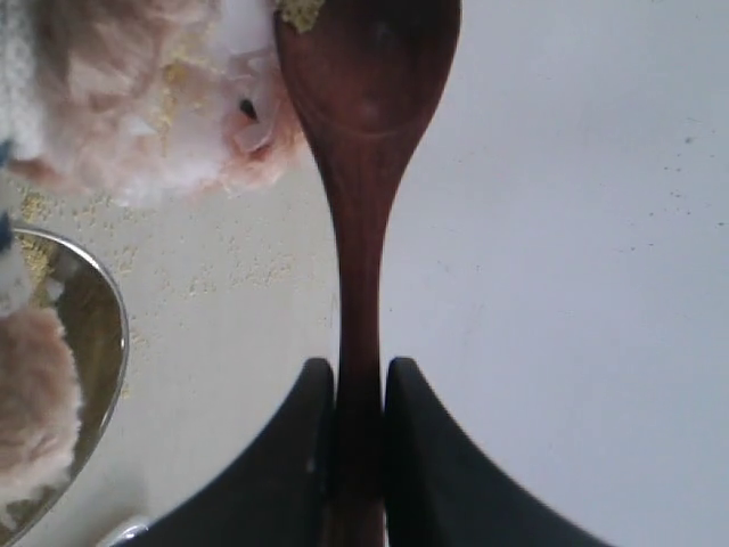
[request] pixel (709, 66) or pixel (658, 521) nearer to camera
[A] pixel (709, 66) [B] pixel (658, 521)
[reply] [A]
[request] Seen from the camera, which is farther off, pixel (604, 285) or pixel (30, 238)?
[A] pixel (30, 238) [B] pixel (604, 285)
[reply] [B]
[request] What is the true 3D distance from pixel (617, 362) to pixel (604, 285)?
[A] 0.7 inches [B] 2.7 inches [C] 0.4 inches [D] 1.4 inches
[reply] [B]
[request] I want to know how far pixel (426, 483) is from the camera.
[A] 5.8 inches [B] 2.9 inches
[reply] [B]
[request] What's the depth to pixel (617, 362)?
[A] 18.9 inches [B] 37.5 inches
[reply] [A]
